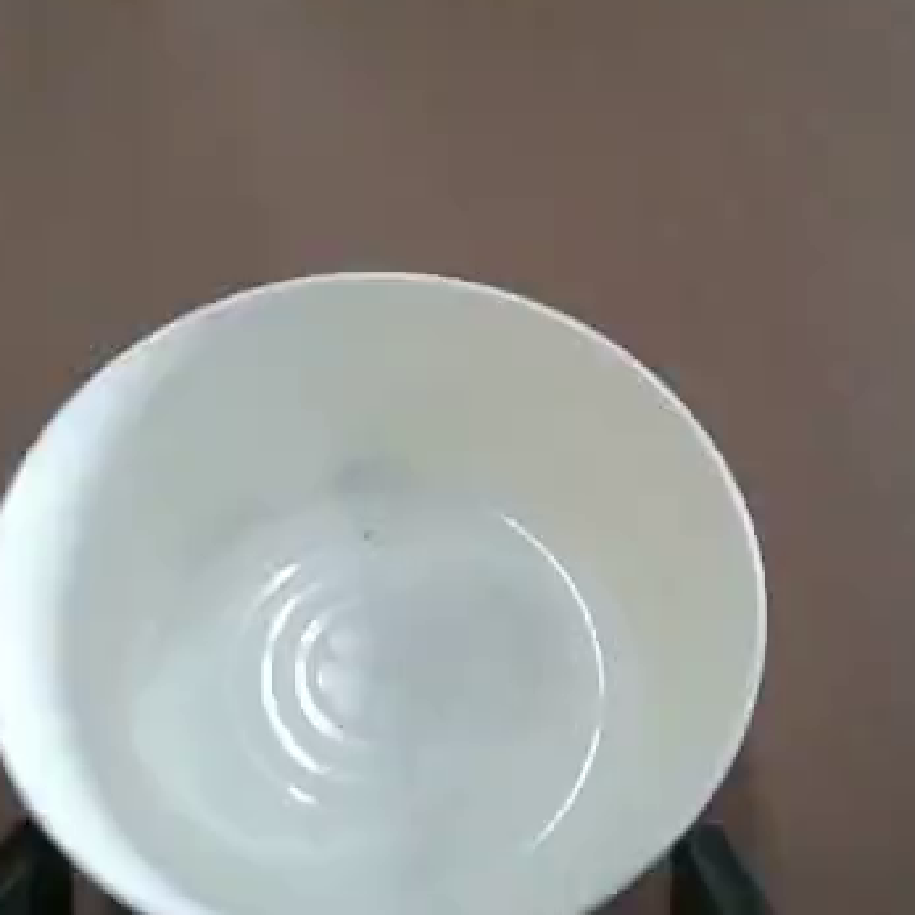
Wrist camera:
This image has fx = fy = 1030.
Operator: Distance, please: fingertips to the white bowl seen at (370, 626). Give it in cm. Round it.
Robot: 4 cm.
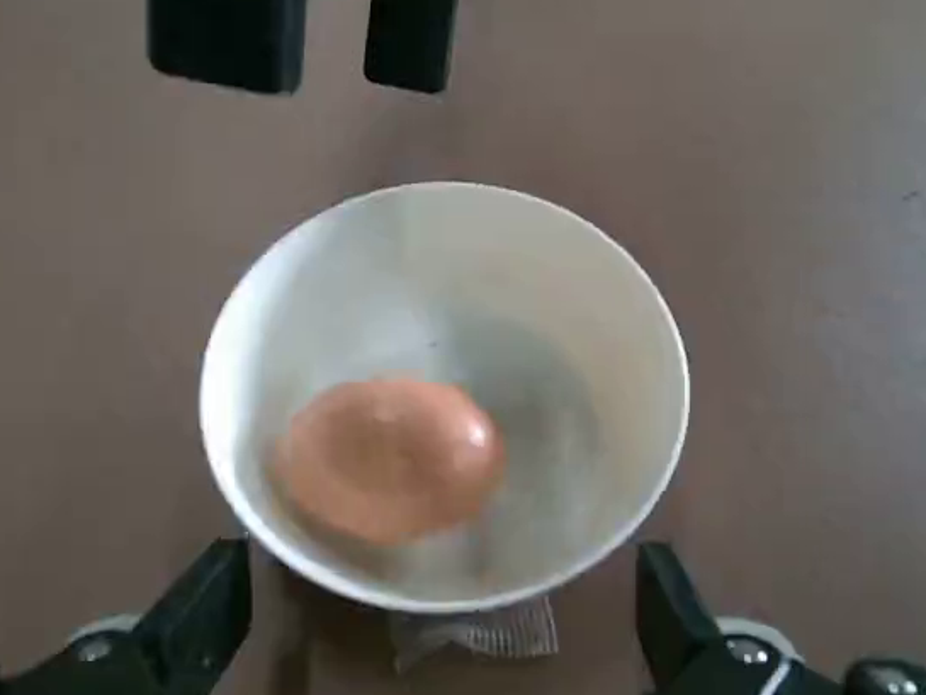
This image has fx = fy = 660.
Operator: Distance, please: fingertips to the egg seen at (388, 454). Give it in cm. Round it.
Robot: 3 cm.
